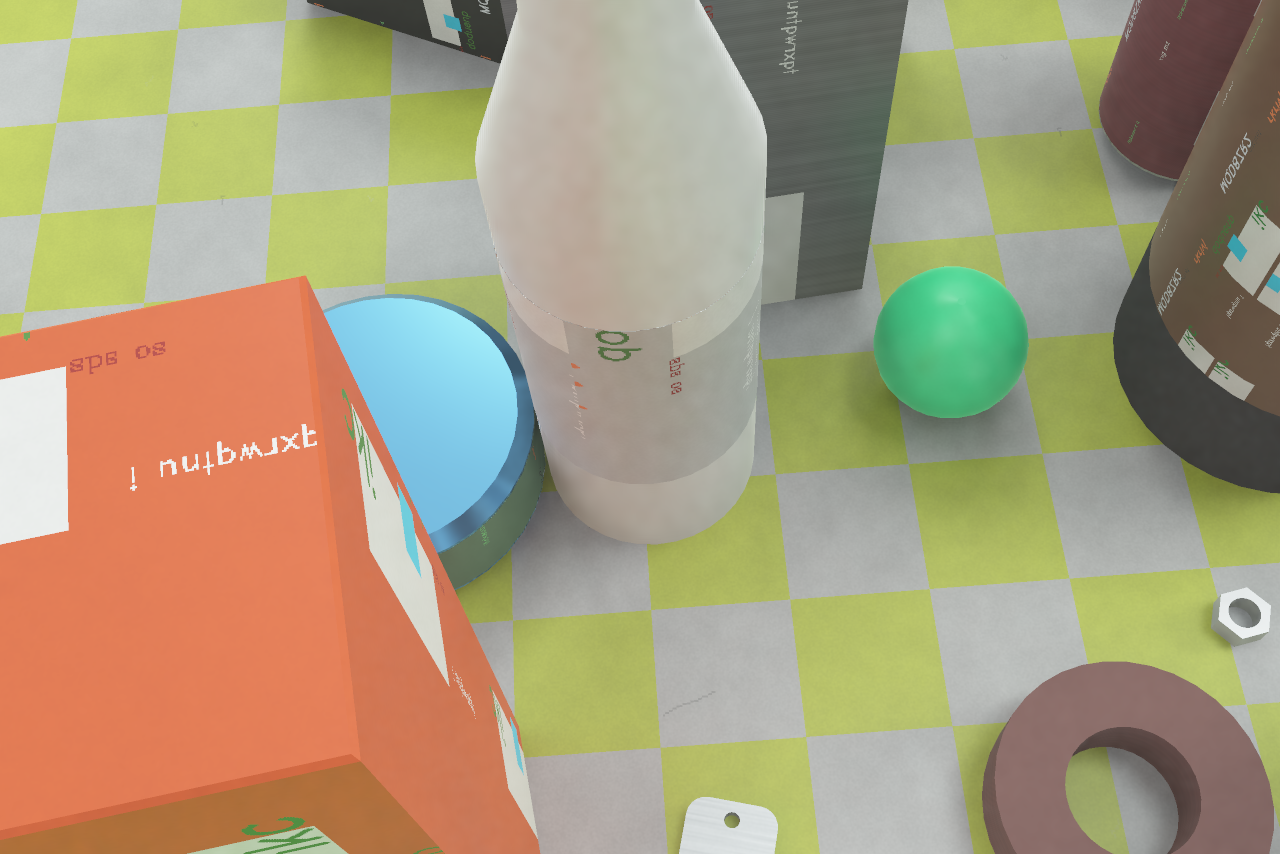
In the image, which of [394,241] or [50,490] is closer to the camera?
[50,490]

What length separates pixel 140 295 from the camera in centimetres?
44.3

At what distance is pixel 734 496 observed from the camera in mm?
394

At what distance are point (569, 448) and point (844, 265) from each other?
0.11 m

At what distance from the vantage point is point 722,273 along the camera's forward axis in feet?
0.94

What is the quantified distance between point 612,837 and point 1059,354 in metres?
0.19

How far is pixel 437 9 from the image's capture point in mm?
468

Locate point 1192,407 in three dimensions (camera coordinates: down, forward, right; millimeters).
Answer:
(-5, 379, 150)

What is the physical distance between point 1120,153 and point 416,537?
0.30m

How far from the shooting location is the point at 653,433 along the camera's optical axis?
0.33 m

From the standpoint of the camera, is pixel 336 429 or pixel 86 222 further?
pixel 86 222

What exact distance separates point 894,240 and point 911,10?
3.80 inches

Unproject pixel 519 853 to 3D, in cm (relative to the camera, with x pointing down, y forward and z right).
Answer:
(9.2, 30.3, -2.6)

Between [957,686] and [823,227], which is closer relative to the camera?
[957,686]

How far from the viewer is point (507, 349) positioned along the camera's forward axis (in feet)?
1.27

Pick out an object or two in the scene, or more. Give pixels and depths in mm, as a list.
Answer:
- ball (951, 342): 374 mm
- nut (1247, 604): 373 mm

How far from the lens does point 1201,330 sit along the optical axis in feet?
1.17

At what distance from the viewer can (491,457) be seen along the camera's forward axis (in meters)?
0.37
